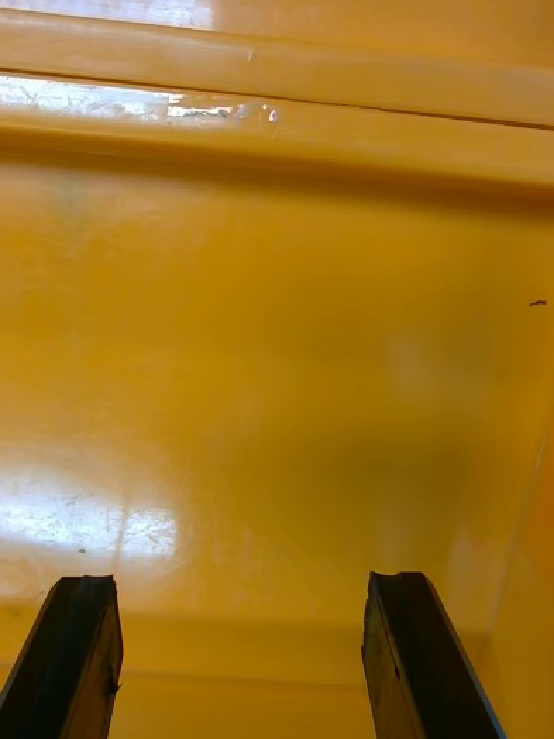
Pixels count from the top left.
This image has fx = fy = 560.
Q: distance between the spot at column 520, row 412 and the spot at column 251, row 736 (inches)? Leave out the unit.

8

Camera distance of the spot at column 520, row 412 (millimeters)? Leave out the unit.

265

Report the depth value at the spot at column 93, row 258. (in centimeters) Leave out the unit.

23

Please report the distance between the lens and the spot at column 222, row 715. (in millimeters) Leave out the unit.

298

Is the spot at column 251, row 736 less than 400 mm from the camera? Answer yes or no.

Yes

